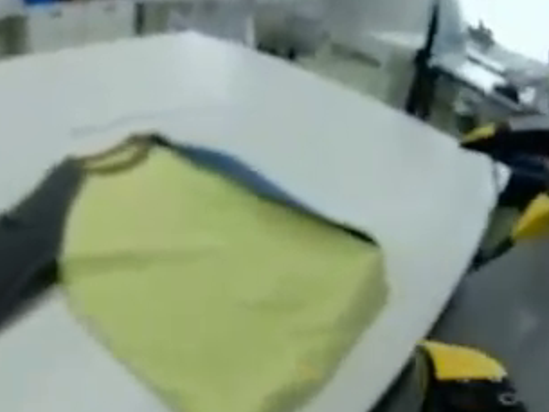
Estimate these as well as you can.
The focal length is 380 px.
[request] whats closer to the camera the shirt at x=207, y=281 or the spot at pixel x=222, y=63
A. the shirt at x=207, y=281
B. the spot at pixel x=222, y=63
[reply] A.
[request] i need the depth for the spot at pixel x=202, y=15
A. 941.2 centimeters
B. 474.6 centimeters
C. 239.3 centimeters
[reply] C.
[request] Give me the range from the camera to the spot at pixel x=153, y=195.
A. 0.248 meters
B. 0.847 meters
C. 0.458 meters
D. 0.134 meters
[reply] C.
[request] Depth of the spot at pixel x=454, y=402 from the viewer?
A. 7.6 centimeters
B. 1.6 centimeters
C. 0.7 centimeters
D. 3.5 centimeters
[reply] A.
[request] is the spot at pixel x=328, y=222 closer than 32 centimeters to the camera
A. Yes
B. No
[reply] B.
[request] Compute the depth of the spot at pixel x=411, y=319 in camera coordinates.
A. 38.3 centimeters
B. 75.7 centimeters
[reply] A.
